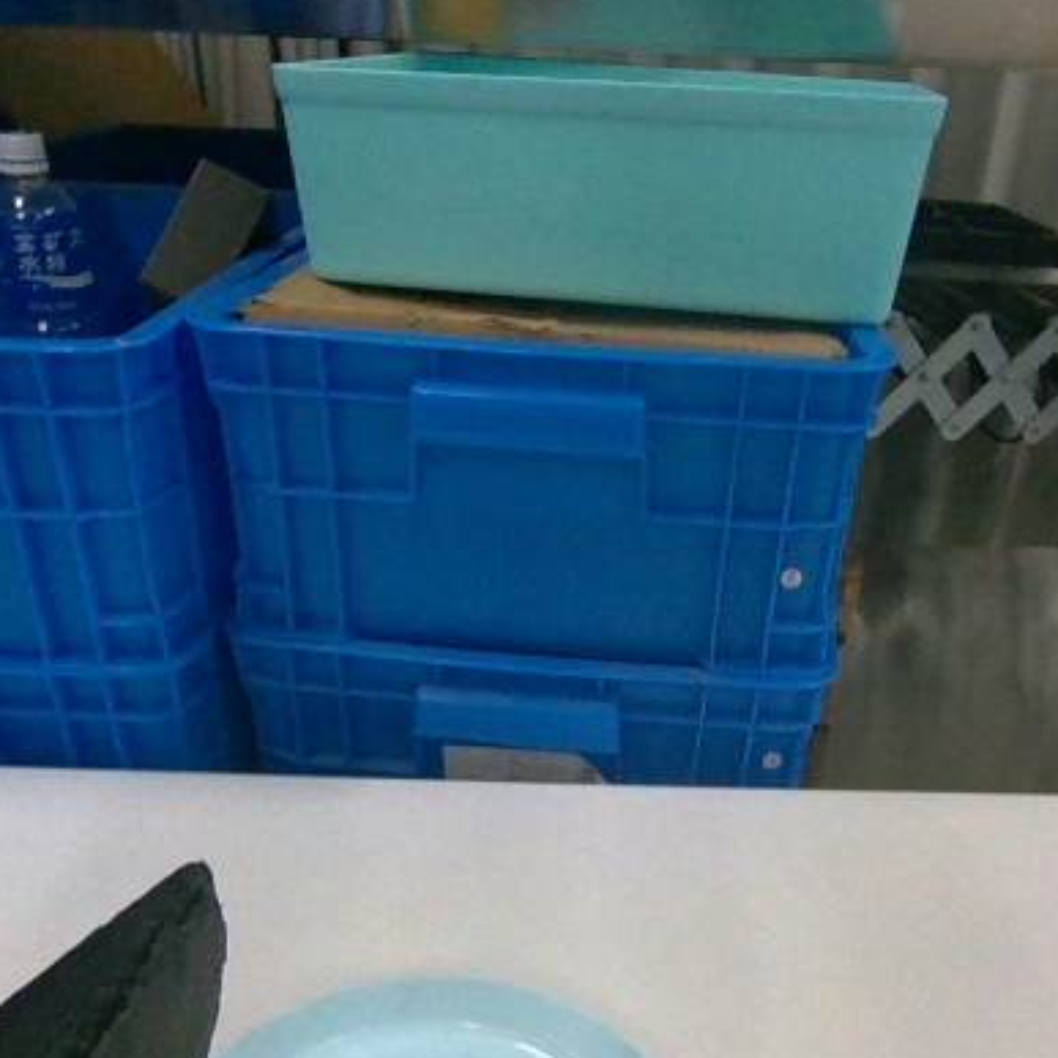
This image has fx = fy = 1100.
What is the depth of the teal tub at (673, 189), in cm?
52.4
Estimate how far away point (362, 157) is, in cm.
52.6
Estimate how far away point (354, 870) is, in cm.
48.2
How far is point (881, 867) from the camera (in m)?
0.50
